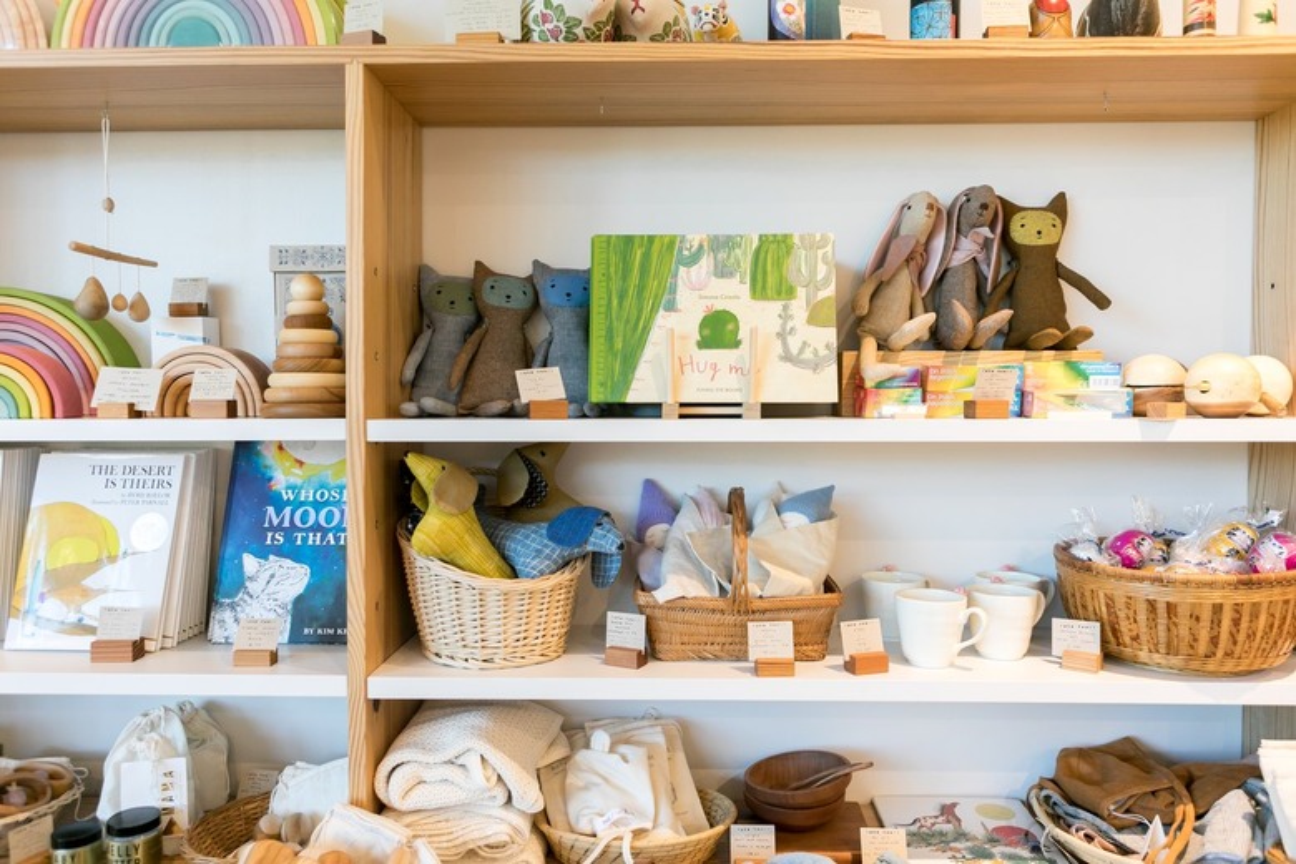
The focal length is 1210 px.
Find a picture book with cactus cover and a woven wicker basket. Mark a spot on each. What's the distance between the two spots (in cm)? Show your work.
Picture book with cactus cover: pixel (713, 318), depth ≈ 143.7 cm
Woven wicker basket: pixel (736, 612), depth ≈ 143.5 cm
Gap in the image plane ≈ 34.9 cm
Depth gap = 143.7 - 143.5 = 0.2 cm
Distance = sqrt(gap in the image plane^2 + depth gap^2) = sqrt(34.9^2 + 0.2^2) = 34.9 cm
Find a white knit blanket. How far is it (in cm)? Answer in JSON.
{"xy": [467, 758], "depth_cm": 140.4}
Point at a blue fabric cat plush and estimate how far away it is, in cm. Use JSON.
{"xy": [567, 331], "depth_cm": 153.7}
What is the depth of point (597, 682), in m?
1.386
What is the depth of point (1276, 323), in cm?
153.2
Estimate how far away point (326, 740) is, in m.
1.648
